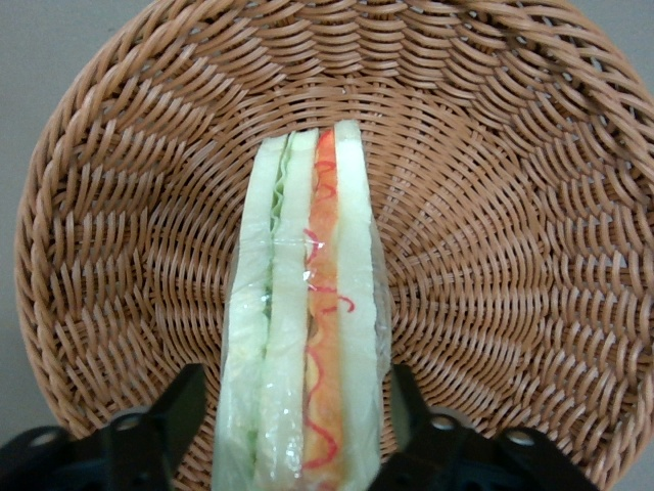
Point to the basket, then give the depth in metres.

(510, 205), 0.197 m

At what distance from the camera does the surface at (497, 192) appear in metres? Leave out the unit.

0.197

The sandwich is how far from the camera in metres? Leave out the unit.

0.130

